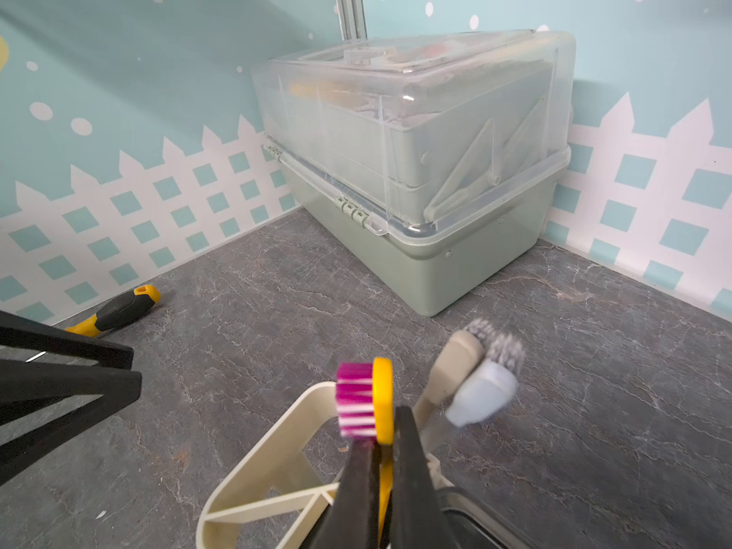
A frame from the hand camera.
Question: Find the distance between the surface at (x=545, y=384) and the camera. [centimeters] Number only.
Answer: 32.8

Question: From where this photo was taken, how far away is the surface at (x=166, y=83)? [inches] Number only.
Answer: 18.5

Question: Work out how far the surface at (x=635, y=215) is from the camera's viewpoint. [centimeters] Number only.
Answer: 35.5

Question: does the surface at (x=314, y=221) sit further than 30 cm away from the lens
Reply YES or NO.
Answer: YES

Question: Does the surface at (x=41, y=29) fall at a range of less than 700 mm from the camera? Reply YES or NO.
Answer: YES

